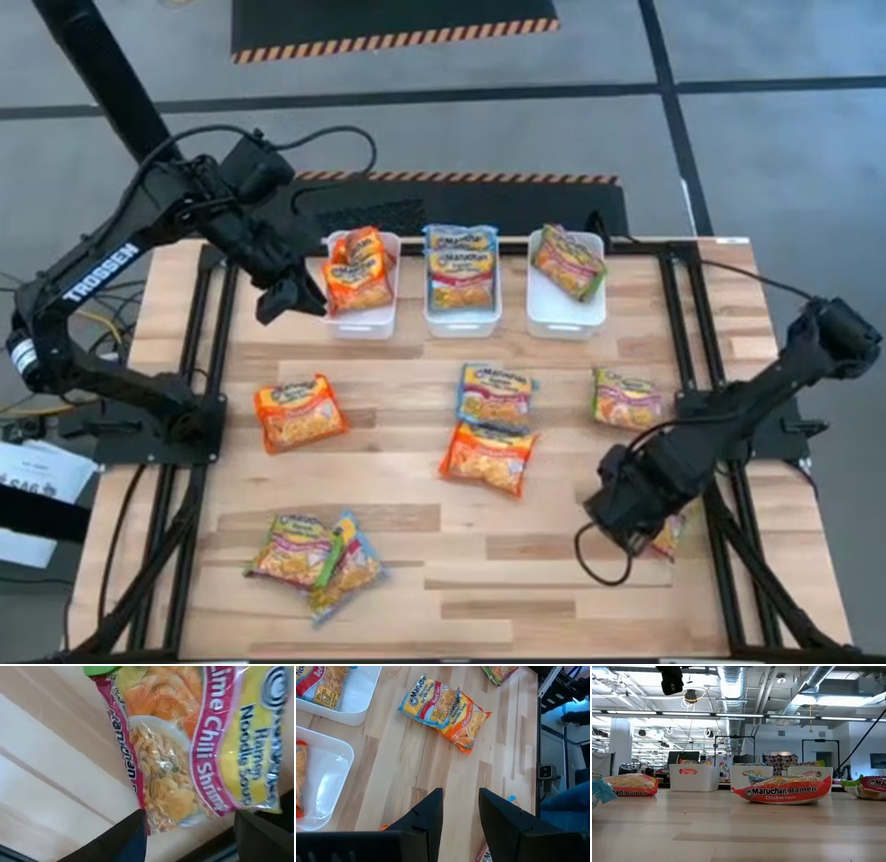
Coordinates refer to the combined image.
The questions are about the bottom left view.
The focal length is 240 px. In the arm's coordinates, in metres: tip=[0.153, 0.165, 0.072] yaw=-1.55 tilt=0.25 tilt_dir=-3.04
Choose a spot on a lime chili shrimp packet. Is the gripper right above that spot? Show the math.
Lime chili shrimp packet: pixel (189, 734)
Where the gripper would land: (186, 765)
Gap right in the picture ≈ 0.001 m
Gap up in the picture ≈ 0.020 m
Picture right, in the arm's axes = (cos(yaw), sin(yaw)) = (cos(-1.55), sin(-1.55)) = (0.021, -1.000)
Picture up, in the arm's axes = (-sin(yaw), cos(yaw)) = (1.000, 0.021)
Move = gap right * picture right + gap up * picture up = 0.001 * (0.021, -1.000) + 0.020 * (1.000, 0.021) = (0.020, -0.001) m
Target = tip + move = (0.153, 0.165) + (0.020, -0.001) = (0.173, 0.164) m
Length of the move = sqrt(0.020^2 + (-0.001)^2) = 0.02002 m
Lined up (within 0.02 m)? 0.02002 >= 0.02, so no
